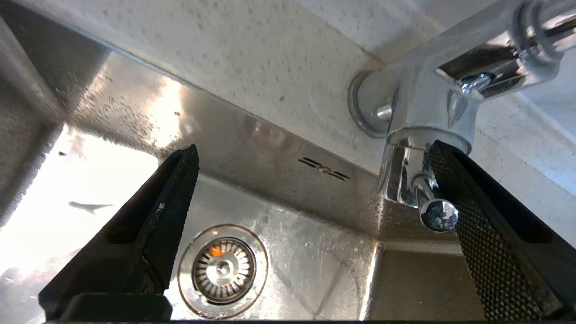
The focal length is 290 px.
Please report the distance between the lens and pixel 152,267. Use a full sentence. From the viewpoint of this photo, pixel 152,267 is 7.7 centimeters away.
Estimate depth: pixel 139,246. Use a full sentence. The distance between the lens and pixel 139,246 is 7.3 centimeters.
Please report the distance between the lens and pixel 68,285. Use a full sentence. From where the picture was taken, pixel 68,285 is about 6.3 centimeters away.
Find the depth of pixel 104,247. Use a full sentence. Pixel 104,247 sits 7.2 centimeters from the camera.
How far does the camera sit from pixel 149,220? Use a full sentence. Pixel 149,220 is at a depth of 8.0 centimeters.
